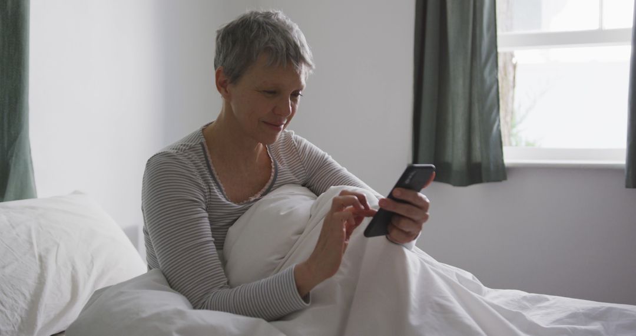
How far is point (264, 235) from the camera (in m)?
1.241
